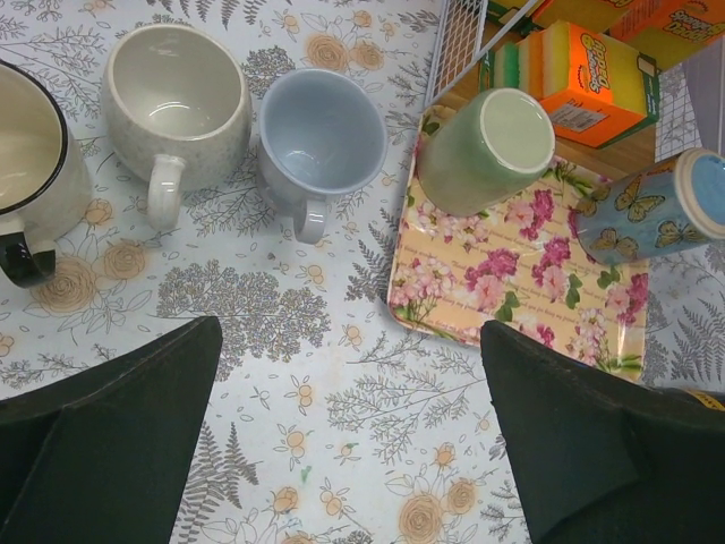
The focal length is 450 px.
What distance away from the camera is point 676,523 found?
0.063m

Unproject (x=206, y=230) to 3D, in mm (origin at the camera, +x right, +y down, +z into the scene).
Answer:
(-113, -35, 341)

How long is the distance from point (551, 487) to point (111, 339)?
0.979 feet

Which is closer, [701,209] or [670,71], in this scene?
[701,209]

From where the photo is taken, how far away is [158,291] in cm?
32.2

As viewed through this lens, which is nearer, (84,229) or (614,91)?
(84,229)

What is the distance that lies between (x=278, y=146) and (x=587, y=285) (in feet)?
1.124

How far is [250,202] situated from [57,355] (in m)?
0.173

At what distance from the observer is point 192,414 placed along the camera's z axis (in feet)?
0.414

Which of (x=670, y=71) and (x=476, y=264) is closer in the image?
(x=476, y=264)

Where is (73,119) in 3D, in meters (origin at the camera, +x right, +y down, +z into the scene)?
(-0.204, -0.114, 0.320)

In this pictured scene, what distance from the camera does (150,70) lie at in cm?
29.8

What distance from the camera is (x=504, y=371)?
127 millimetres

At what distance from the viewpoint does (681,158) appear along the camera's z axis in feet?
1.228

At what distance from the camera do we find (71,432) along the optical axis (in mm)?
73

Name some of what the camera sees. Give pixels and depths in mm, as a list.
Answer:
- grey-blue mug (320, 129): 326 mm
- black-rimmed white mug (28, 149): 301 mm
- green mug (487, 149): 331 mm
- cream mug (176, 85): 326 mm

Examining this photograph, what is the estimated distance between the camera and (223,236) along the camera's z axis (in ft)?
1.131

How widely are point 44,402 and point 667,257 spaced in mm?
611
